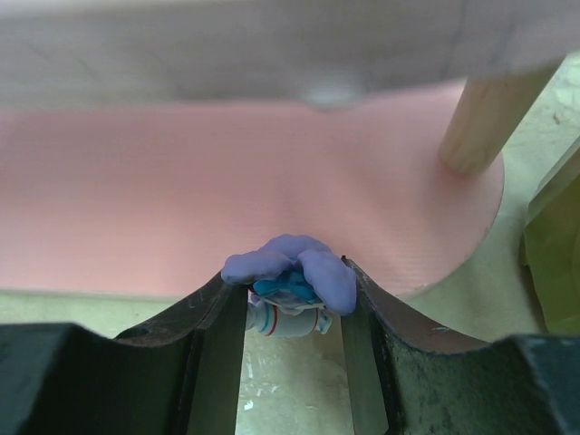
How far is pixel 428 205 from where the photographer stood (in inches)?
7.73

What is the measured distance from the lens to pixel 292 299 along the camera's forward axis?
132 millimetres

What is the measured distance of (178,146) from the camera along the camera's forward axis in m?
0.235

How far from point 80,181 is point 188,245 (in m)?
0.094

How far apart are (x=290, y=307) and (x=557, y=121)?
0.228m

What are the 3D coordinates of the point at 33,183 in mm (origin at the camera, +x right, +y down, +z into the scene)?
(-178, -27, 238)

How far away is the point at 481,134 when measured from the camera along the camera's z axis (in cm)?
16.8

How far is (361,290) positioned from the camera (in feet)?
0.348

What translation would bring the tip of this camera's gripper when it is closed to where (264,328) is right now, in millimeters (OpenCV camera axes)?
(-12, 26, -1)

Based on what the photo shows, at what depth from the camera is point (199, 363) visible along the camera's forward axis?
0.207 ft

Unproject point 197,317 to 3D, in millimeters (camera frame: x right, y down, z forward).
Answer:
(-24, 22, 84)

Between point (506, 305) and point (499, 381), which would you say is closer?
point (499, 381)

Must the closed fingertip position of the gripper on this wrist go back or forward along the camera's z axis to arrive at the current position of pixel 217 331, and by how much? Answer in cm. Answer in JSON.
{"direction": "back", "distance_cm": 6.8}

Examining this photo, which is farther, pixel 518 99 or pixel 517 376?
pixel 518 99

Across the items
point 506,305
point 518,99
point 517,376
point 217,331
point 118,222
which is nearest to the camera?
point 517,376

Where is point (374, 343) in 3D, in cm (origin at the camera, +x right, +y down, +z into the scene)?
(1.6, 2.5, 7.2)

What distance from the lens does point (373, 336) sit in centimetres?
7.5

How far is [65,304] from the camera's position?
22.9 centimetres

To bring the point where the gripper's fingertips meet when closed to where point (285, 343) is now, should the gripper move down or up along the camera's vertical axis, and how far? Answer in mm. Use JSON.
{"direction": "down", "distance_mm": 51}

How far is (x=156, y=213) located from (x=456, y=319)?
18.5 cm

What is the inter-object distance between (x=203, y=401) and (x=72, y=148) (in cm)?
24.3

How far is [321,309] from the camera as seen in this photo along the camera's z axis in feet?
0.514

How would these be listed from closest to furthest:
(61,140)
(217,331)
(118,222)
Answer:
1. (217,331)
2. (118,222)
3. (61,140)

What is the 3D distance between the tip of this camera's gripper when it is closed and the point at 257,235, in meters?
0.058

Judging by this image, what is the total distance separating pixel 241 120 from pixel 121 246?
110mm

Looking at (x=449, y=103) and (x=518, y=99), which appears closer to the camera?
(x=518, y=99)

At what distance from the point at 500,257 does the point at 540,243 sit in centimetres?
4.0
